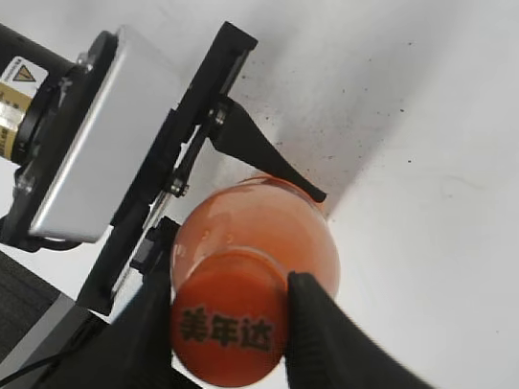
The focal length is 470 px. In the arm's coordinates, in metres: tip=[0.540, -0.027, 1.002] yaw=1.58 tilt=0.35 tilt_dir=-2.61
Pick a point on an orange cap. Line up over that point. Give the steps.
Orange cap: at (231, 329)
Going straight down, the gripper lands at: (231, 310)
Error right in the image ≈ 0.002 m
Error up in the image ≈ -0.001 m
Image right, in the arm's axes = (cos(yaw), sin(yaw)) = (cos(1.58), sin(1.58)) = (-0.009, 1.000)
Image up, in the arm's axes = (-sin(yaw), cos(yaw)) = (-1.000, -0.009)
Move = error right × image right + error up × image up = 0.002 × (-0.009, 1.000) + (-0.001) × (-1.000, -0.009) = (0.001, 0.002) m
Target = tip + move = (0.540, -0.027) + (0.001, 0.002) = (0.541, -0.025) m
Distance to move = √(0.001² + 0.002²) = 0.002 m
Lined up before moving (within 0.02 m)? 0.002 < 0.02, so yes
